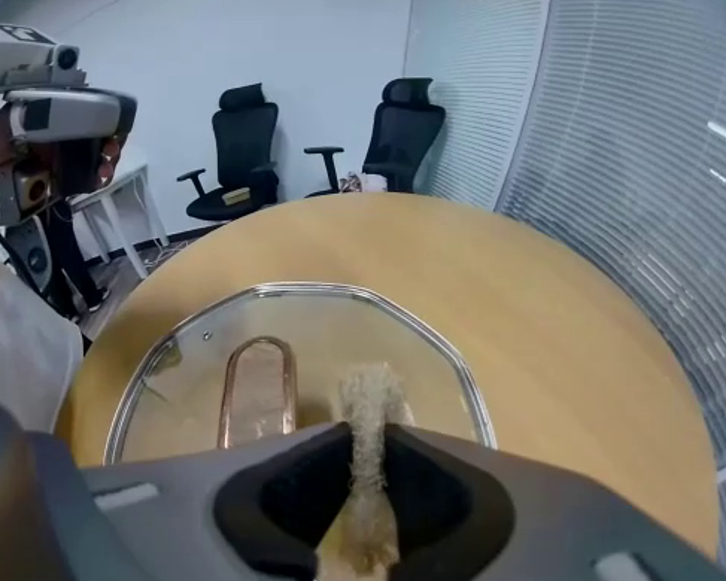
Prompt: How much extra distance from the camera does point column 257, row 140 have compared with the lid at pixel column 193, row 367 (m)? Reply in plain English.
Response: The gap is 1.19 m.

Prompt: What's farther from the viewpoint: point column 215, row 140 or point column 351, row 125? Reply in plain English.
Response: Point column 351, row 125 is deeper.

Prompt: What's the z-distance of point column 418, row 128 from the camera (m)? Reply in plain English.
Response: The depth is 1.06 m.

Prompt: distance from camera to point column 318, row 172 (m)? Reply in plain English.
Response: Close to 1.79 m.

Prompt: Report the depth value at point column 321, row 413. [m] Reply in plain English.
Response: Point column 321, row 413 sits about 0.15 m away.

Prompt: Length of the straight line joining point column 321, row 413 and the lid at pixel column 193, row 367 (m)? Reply in plain English.
Response: About 0.12 m, straight-line.

Prompt: If I drew a straight line from point column 318, row 172 to point column 418, row 128, how long would it be (m)? Reply in plain English.
Response: It's about 0.99 m.

